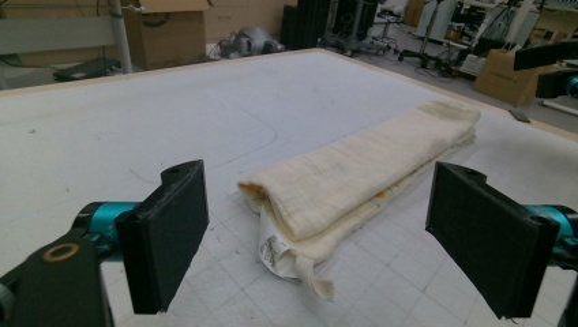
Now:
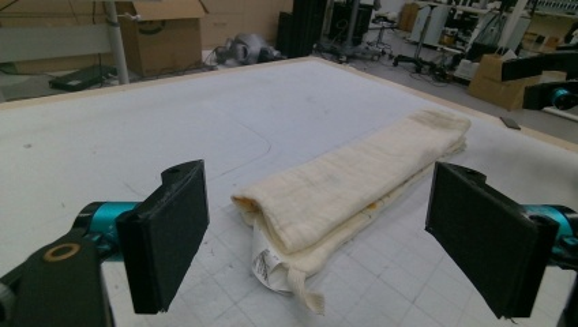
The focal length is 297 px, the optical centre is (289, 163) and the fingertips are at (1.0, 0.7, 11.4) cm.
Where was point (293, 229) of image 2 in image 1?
[300, 216]
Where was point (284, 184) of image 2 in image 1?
[291, 171]
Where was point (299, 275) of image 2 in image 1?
[307, 262]
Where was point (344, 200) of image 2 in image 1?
[352, 189]
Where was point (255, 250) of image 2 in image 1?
[262, 236]
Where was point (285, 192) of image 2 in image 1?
[292, 179]
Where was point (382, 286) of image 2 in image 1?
[392, 275]
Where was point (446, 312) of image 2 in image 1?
[457, 302]
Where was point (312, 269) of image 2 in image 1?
[321, 256]
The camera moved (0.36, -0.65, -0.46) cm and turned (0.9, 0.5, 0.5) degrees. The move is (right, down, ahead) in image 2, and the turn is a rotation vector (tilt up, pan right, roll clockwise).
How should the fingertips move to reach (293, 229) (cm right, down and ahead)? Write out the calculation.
In image 1: (300, 216)
Lens distortion: small
Without the rotation = (300, 216) rotated by (-0.9, -0.5, -0.5) degrees = (298, 221)
Parallax in y = 221 - 229 = -8 px, too small to triangulate
Depth ≈ 19.6 cm
Right of the camera = (x - centre x) * depth / focal length = (293 - 289) * 19.6 / 297 = 0.3 cm
Down from the camera = (y - centre y) * depth / focal length = (229 - 163) * 19.6 / 297 = 4.4 cm
From the fingertips = (right, down, depth) - fingertips = (0.3, 4.4, 19.6) - (1.0, 0.7, 11.4) = (-0.7, 3.7, 8.2) cm
Is that point where the fingertips would close? no
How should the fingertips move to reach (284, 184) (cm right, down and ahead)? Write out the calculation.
In image 1: (291, 171)
Lens distortion: small
Without the rotation = (291, 171) rotated by (-0.9, -0.5, -0.5) degrees = (288, 176)
Parallax in y = 176 - 184 = -8 px, too small to triangulate
Depth ≈ 22.9 cm
Right of the camera = (x - centre x) * depth / focal length = (284 - 289) * 22.9 / 297 = -0.4 cm
Down from the camera = (y - centre y) * depth / focal length = (184 - 163) * 22.9 / 297 = 1.6 cm
From the fingertips = (right, down, depth) - fingertips = (-0.4, 1.6, 22.9) - (1.0, 0.7, 11.4) = (-1.4, 0.9, 11.5) cm
Is that point where the fingertips would close? no
